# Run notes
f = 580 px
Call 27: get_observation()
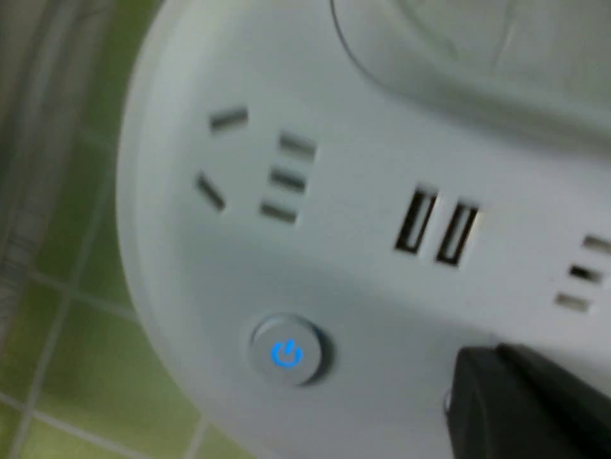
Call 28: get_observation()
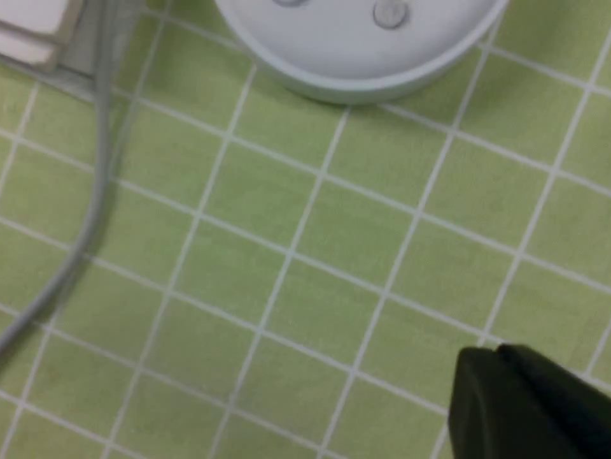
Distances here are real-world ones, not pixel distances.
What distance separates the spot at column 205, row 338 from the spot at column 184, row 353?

0.012 metres

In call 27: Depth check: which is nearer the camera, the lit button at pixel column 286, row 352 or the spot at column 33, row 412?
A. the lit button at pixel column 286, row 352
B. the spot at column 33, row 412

A.

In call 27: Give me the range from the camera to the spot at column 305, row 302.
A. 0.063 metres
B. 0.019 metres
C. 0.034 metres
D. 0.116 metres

D.

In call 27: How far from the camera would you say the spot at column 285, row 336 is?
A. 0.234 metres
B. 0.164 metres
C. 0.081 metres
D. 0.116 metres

D.

